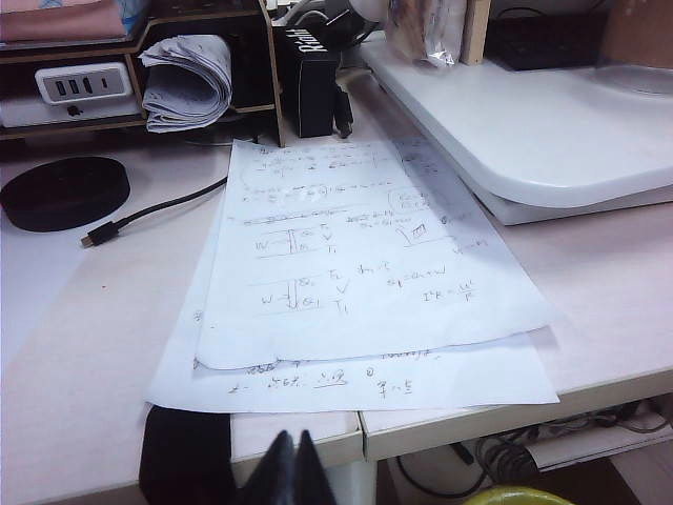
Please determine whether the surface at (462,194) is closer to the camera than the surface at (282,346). no
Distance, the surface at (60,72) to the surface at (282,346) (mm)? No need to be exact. 334 mm
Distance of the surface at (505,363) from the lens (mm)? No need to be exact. 263 mm
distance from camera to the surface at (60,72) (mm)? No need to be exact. 422 mm
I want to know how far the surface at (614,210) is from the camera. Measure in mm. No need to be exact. 388 mm
